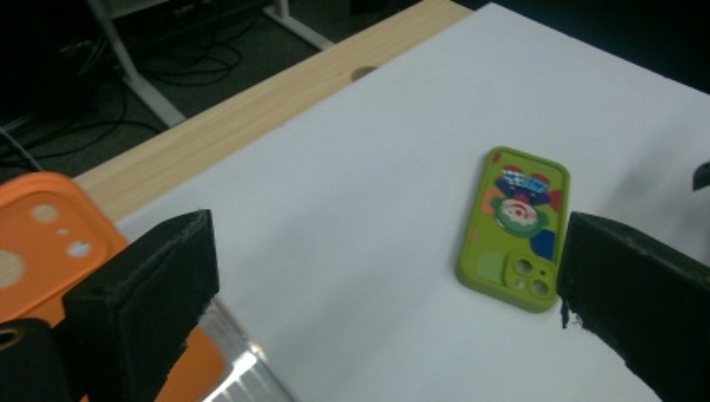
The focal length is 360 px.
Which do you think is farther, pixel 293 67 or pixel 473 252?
pixel 293 67

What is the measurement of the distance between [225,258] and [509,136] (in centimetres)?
29.6

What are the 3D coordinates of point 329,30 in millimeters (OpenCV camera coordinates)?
(-116, -815, 1740)

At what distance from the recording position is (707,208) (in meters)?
0.324

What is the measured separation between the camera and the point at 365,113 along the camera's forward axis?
386 millimetres

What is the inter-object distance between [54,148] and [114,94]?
0.306m

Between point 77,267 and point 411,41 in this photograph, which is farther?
point 411,41

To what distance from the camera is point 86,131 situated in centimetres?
128.6

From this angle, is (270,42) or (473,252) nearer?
(473,252)

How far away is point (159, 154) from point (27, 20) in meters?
1.024

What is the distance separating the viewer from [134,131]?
4.254ft

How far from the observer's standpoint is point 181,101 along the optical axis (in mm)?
1404

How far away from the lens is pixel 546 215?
0.302 meters

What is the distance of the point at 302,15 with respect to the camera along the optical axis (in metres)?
1.815

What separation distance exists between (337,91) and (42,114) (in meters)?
1.354

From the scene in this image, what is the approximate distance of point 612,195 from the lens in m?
0.330

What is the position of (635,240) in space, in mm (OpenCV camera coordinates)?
(55, 8, 70)

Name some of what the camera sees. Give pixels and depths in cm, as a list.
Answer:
- orange phone case (46, 243): 15.1 cm
- green case (514, 228): 29.3 cm
